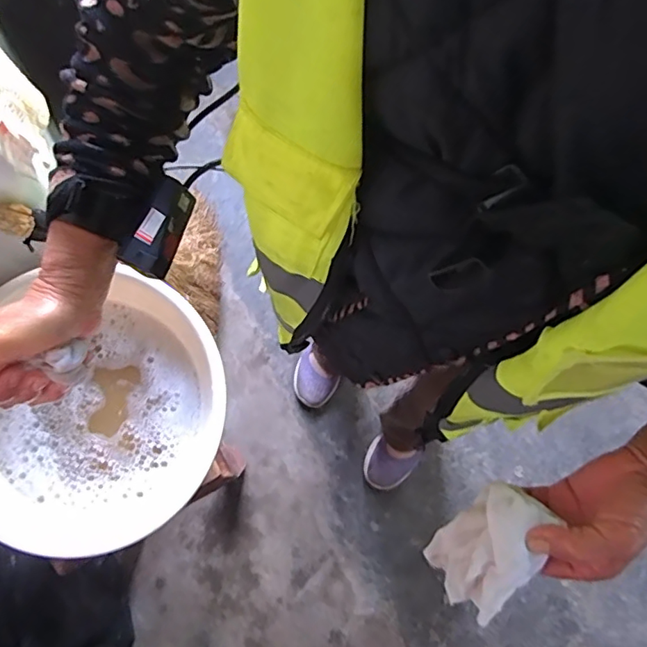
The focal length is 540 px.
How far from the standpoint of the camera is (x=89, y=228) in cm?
36.3

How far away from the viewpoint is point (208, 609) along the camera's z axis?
1.115 m

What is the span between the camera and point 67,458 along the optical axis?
63.9cm

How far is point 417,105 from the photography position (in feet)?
0.700

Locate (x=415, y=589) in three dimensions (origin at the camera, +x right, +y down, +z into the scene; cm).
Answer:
(19.7, 57.8, 117.7)

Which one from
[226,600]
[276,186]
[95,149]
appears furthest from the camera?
[226,600]

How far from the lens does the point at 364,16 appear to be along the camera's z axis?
0.190 m

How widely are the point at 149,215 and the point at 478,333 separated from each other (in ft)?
0.763

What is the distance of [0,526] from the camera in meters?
0.589

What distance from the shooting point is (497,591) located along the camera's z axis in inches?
14.68

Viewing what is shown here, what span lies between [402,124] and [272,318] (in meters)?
1.070

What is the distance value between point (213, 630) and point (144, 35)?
3.730 ft

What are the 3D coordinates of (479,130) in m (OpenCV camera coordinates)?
(0.058, -0.073, 0.214)

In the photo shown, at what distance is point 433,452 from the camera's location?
125.1 centimetres

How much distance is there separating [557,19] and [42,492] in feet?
2.243

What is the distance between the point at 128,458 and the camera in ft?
2.125

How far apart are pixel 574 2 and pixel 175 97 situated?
0.921 ft

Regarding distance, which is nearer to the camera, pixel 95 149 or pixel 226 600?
pixel 95 149

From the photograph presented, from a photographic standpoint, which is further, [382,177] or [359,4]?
[382,177]

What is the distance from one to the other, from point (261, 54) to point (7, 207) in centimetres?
50.4

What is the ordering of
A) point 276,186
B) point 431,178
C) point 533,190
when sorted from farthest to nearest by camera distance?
point 276,186 > point 431,178 > point 533,190

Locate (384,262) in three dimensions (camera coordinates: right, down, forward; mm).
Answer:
(35, -36, 323)

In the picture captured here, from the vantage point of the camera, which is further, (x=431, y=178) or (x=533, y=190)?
(x=431, y=178)
